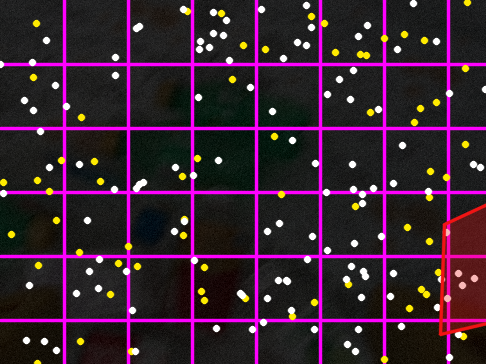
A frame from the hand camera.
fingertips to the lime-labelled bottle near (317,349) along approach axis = 168 mm.
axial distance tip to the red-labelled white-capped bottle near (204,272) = 201 mm.
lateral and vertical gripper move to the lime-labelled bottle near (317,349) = Right: 82 mm, then down: 222 mm.
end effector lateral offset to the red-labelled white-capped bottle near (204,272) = Left: 8 mm.
